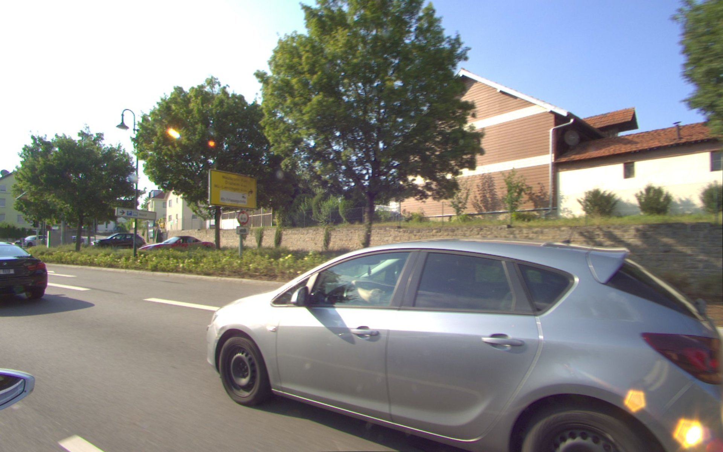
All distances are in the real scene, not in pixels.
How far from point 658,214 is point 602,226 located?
286 centimetres

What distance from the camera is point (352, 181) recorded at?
484 inches

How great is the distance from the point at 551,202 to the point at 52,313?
19.0m

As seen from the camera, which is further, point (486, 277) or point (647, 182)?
point (647, 182)

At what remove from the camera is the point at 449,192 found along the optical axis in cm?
1079

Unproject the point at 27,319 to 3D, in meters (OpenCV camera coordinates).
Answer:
(-6.02, 1.50, 6.66)

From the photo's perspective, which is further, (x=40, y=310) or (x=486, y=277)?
(x=40, y=310)

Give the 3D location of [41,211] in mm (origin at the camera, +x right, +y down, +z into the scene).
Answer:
(-26089, -1711, 30133)

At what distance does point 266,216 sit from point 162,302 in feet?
95.3

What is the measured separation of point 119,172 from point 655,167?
1112 inches

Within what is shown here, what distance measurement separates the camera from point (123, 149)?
25.6 metres

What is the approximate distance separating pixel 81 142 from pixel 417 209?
21045 mm

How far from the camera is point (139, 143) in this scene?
16.5 meters

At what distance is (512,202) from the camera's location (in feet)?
60.3

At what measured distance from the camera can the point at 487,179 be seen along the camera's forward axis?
68.2ft

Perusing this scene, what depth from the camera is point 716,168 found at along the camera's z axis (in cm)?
1413

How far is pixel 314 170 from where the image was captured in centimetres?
1303

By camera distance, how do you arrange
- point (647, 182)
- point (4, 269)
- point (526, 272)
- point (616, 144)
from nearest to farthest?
point (526, 272), point (4, 269), point (647, 182), point (616, 144)

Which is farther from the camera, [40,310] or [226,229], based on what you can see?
[226,229]

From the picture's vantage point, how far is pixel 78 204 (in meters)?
22.4

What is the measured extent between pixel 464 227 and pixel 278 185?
9055 millimetres

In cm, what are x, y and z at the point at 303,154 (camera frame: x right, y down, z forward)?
(-222, -285, 1399)

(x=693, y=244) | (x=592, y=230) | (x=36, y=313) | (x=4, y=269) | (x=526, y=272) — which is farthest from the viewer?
(x=592, y=230)
